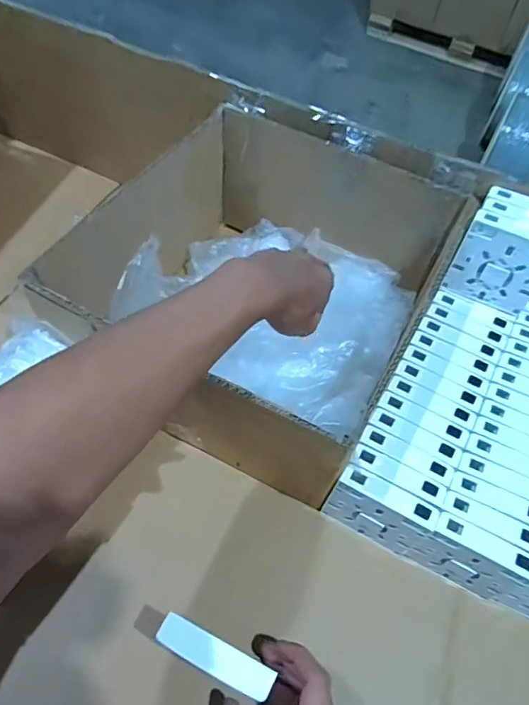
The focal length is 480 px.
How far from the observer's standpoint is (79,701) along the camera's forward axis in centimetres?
35.5

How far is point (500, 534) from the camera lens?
1.215 ft

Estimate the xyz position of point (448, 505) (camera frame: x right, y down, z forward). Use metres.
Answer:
(0.153, 0.129, 0.382)

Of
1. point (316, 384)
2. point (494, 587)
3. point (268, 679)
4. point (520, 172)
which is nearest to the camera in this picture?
point (268, 679)

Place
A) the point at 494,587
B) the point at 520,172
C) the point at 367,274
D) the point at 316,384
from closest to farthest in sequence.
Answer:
the point at 494,587, the point at 316,384, the point at 367,274, the point at 520,172

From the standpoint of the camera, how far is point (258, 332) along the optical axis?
52.5 cm

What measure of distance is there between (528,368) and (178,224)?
43.3 cm

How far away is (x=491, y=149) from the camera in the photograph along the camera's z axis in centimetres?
196.7

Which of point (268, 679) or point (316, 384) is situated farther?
point (316, 384)

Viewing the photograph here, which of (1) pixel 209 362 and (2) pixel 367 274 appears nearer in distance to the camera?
(1) pixel 209 362

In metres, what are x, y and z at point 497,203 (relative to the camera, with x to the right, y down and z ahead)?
(0.224, -0.138, 0.479)

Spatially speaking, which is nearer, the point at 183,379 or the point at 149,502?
the point at 183,379

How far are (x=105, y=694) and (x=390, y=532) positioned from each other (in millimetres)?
274

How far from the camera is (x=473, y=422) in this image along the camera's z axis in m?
0.43

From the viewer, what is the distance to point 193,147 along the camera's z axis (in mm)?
565

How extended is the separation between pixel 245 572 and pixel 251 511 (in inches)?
2.26

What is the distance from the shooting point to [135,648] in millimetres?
376

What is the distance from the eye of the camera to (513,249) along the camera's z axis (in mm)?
464

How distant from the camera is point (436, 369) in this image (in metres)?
0.46

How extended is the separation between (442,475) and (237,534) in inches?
7.68

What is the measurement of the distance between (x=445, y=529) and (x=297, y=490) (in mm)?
144

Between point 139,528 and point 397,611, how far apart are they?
24.4 cm

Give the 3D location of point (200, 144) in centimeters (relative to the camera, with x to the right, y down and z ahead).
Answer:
(-7.1, -22.6, 57.0)
